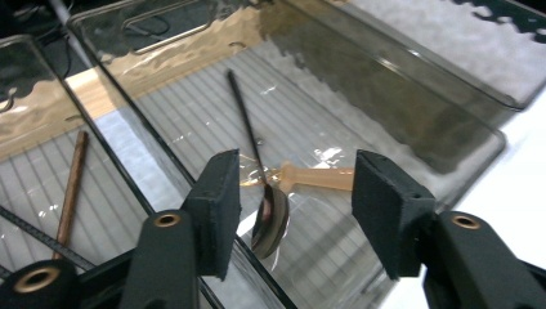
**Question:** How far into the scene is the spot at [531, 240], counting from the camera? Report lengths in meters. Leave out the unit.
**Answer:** 0.204

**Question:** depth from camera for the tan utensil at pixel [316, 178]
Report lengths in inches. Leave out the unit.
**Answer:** 8.3

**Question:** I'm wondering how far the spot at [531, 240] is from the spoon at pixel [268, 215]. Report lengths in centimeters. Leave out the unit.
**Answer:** 19.4

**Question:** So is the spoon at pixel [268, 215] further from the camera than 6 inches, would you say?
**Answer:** Yes

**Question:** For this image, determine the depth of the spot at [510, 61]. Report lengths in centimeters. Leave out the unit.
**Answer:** 26.2

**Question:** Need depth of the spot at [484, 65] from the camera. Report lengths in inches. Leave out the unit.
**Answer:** 11.0

